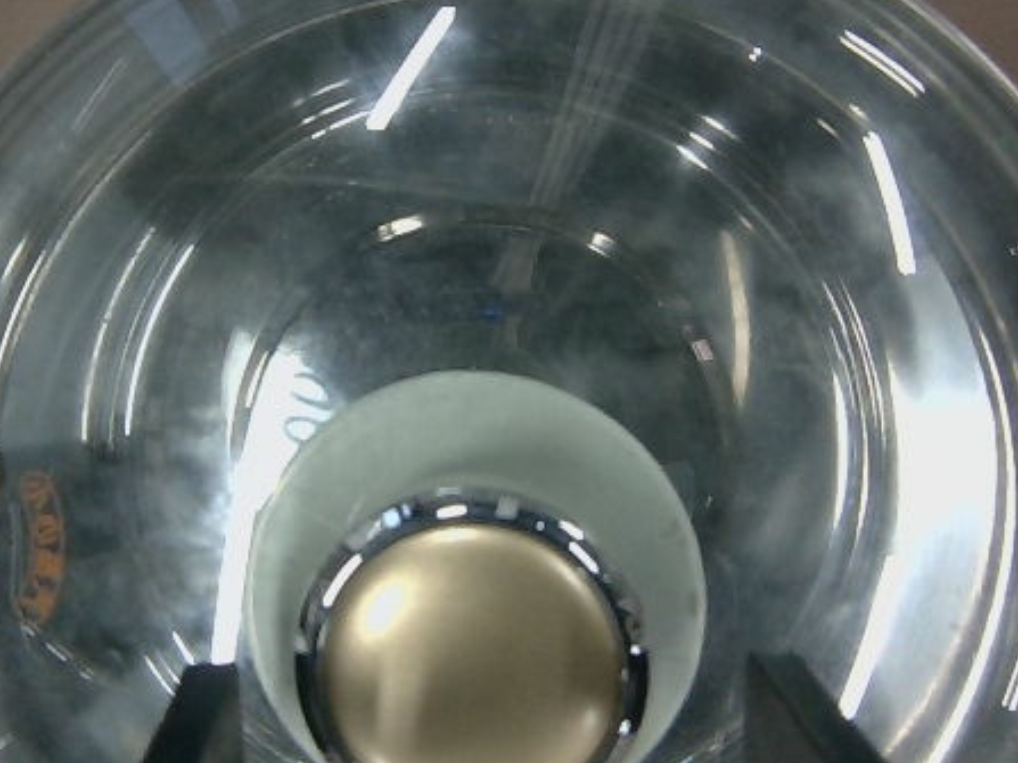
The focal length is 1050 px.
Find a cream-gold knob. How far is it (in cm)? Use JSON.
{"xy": [472, 647], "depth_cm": 13.2}
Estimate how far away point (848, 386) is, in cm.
24.0
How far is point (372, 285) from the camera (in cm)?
26.8
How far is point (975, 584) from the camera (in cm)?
20.6
